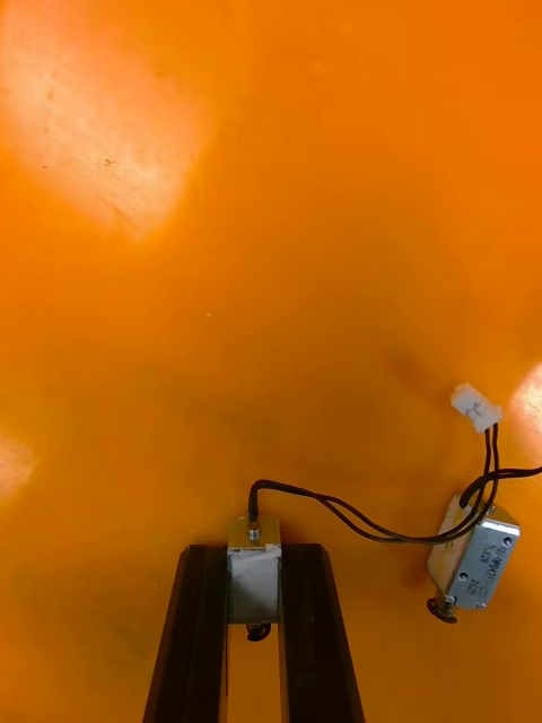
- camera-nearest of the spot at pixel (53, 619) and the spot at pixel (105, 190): the spot at pixel (105, 190)
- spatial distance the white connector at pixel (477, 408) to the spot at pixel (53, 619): 10.8cm
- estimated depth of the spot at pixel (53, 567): 10.0cm
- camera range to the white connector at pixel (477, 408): 9.0cm
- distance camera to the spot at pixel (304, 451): 9.5cm
